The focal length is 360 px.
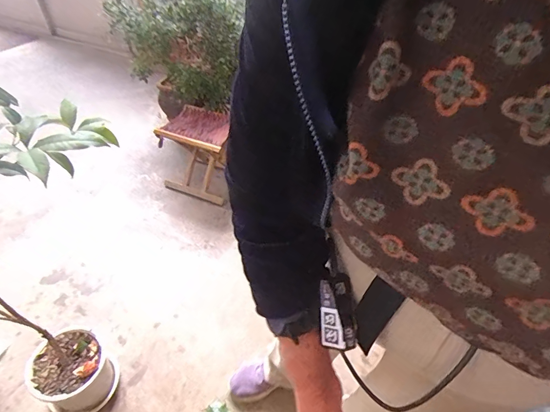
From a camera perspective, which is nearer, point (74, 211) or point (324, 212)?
point (324, 212)

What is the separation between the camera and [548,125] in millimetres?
143

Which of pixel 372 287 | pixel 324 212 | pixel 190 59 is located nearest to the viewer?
pixel 324 212

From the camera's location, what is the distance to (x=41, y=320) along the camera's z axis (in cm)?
117.2

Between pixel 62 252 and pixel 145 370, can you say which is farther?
pixel 62 252

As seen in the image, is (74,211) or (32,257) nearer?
(32,257)

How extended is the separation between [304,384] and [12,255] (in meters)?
1.399

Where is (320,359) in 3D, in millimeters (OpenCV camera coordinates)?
(47, 161, 381)

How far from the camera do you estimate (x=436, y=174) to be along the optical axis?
18.2 centimetres

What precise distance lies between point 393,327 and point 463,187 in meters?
0.202

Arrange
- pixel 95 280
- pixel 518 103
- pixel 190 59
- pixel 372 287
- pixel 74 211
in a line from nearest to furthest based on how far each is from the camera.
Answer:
pixel 518 103
pixel 372 287
pixel 95 280
pixel 74 211
pixel 190 59

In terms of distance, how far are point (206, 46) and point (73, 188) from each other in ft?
2.765

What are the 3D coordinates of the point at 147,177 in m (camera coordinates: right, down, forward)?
(-0.614, -0.137, 1.730)

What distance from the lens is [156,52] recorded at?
1.630 metres

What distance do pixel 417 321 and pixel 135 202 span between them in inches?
57.55

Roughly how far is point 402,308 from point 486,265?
0.158 meters

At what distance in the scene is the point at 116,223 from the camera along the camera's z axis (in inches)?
61.55

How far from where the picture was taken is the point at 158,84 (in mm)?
1841

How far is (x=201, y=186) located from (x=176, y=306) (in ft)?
1.934

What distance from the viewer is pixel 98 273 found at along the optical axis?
52.22 inches

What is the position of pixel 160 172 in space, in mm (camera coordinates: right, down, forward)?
(-560, -162, 1747)

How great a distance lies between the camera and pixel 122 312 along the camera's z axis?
4.011 ft

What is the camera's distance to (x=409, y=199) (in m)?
0.193
